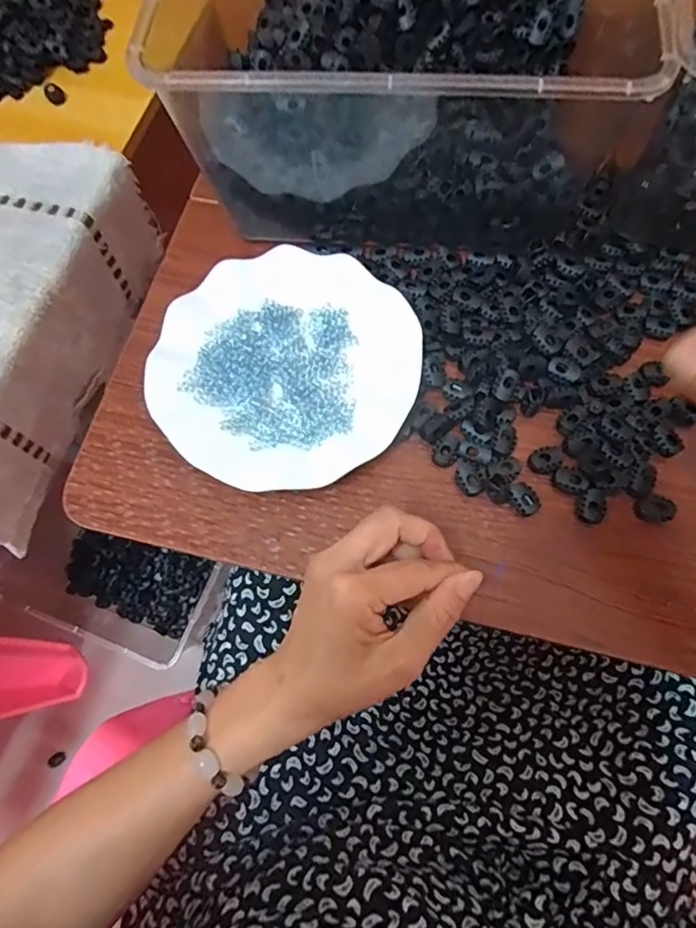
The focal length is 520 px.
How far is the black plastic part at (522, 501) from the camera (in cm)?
34.4
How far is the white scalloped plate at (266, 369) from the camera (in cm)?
37.7
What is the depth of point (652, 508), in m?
0.33
